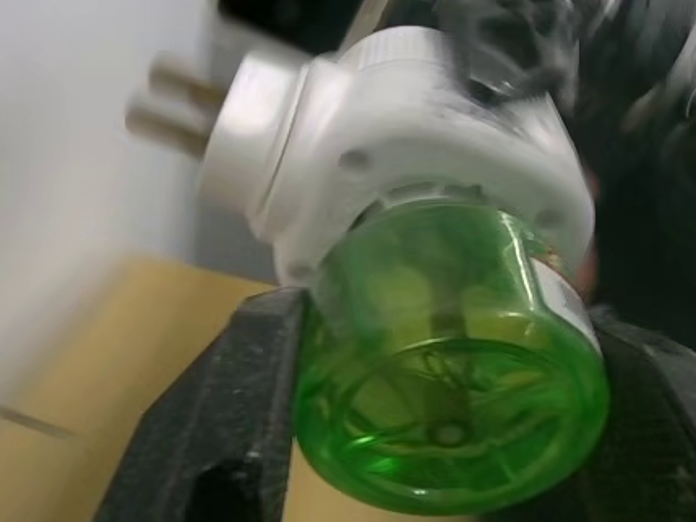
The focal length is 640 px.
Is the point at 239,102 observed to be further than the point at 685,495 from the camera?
Yes

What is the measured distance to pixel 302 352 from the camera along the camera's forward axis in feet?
0.290

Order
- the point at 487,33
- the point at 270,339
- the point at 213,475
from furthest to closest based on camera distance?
the point at 487,33, the point at 270,339, the point at 213,475

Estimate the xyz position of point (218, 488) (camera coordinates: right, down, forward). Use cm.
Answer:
(-1.3, 2.2, 6.2)

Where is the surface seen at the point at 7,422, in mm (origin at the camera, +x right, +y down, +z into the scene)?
(-194, 93, 375)

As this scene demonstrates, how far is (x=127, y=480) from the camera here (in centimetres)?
6.4

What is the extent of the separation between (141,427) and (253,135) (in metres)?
0.058

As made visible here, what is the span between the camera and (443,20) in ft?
0.417

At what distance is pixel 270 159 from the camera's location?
11.2 cm

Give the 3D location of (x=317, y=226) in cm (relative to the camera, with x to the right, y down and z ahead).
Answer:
(-0.5, -0.6, 11.2)

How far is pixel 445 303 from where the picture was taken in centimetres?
8.3

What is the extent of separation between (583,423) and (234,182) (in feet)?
0.229

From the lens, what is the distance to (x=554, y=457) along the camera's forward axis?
0.087 meters

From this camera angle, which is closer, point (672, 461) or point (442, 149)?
point (672, 461)

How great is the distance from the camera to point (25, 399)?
392 millimetres

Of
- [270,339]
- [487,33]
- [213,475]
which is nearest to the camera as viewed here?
[213,475]

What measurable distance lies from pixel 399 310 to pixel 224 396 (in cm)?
2.5

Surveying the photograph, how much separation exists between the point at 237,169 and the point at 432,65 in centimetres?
3.9

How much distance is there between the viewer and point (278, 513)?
0.072 metres

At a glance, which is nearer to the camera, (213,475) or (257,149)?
(213,475)

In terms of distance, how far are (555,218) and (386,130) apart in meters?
0.033

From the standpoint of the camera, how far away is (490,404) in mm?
85

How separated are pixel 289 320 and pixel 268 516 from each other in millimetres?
30
